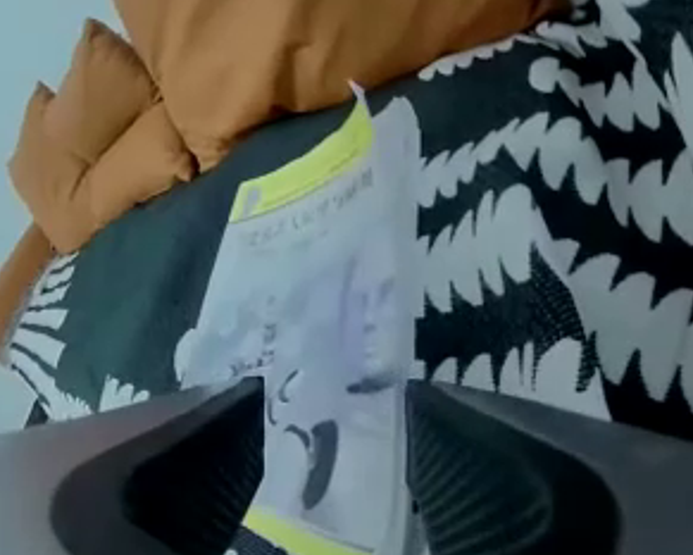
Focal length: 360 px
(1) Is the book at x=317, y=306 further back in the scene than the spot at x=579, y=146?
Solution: yes
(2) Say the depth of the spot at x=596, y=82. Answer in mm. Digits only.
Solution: 179
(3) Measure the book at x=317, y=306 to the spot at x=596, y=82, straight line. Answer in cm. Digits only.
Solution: 22.1
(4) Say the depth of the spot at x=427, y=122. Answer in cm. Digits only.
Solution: 24.3
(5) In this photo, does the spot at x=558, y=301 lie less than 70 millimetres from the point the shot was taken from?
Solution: no
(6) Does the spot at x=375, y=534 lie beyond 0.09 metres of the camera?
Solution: yes
